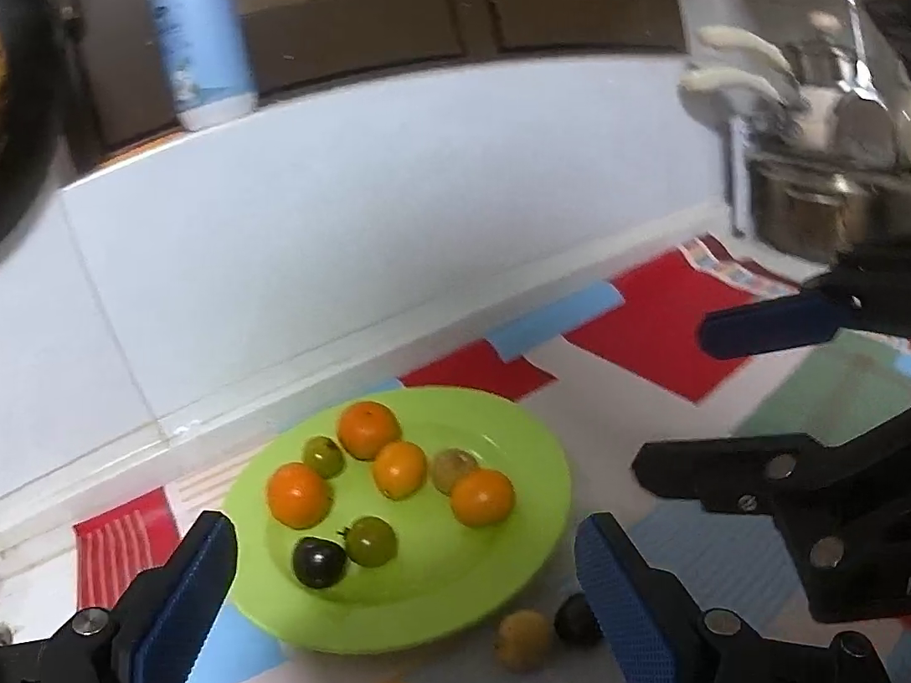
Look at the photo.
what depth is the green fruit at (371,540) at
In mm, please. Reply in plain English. The distance from the camera to the green fruit at (371,540) is 262 millimeters.
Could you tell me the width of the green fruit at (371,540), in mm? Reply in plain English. To grasp the green fruit at (371,540), the gripper must open about 27 millimeters.
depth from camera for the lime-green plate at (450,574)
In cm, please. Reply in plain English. The camera is separated from the lime-green plate at (450,574) by 25.4 centimeters.
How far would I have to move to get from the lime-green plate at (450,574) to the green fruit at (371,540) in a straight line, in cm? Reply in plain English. In the real scene, the lime-green plate at (450,574) and the green fruit at (371,540) are separated by 4.5 centimeters, point to point.
